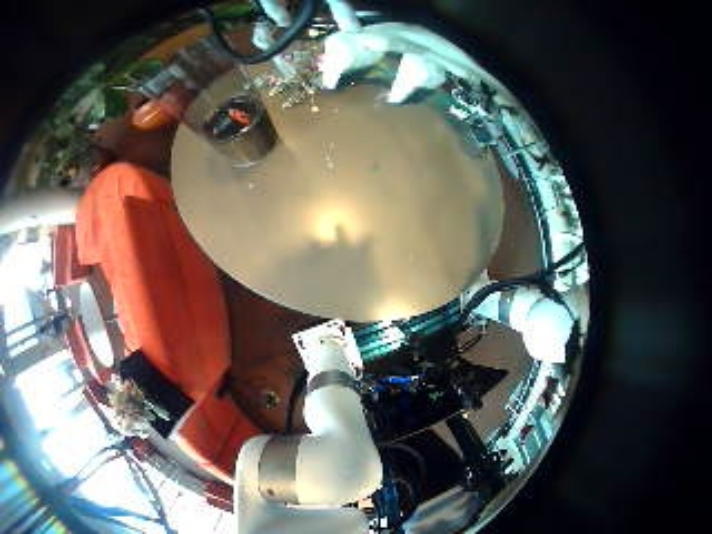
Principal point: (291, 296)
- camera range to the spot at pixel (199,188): 29.7 centimetres
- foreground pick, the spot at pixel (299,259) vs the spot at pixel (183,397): the spot at pixel (299,259)
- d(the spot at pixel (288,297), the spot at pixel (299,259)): 7.4 centimetres
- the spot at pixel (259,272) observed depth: 31.5 centimetres
